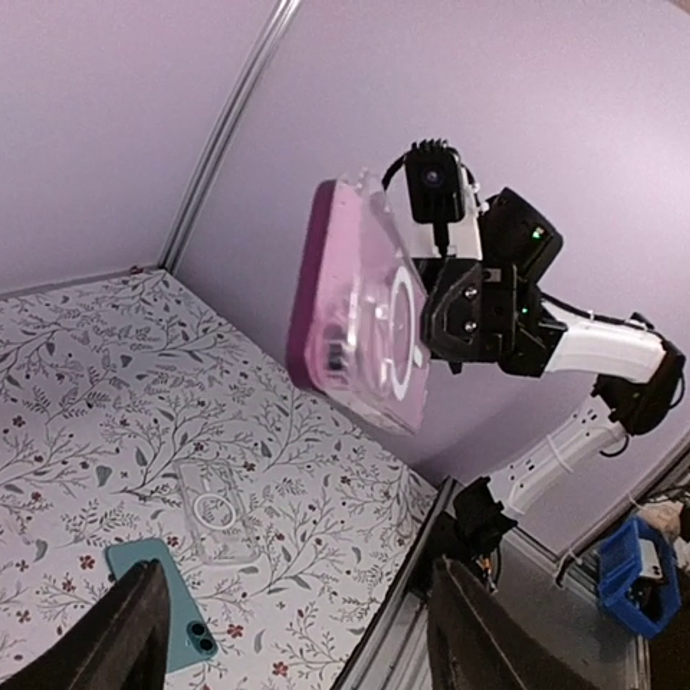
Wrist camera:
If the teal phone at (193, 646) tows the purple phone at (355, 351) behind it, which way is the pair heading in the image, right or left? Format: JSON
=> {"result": "left"}
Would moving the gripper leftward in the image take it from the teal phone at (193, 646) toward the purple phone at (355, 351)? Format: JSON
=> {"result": "no"}
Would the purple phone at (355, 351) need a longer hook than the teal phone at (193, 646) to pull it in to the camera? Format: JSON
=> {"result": "no"}
